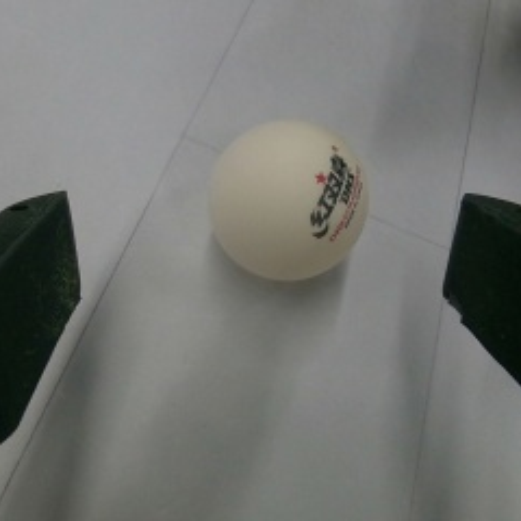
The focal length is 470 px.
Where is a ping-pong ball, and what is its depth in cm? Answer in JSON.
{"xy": [287, 189], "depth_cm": 10.1}
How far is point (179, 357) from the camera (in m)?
0.120
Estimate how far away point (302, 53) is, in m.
0.172
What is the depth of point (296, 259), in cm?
10.7
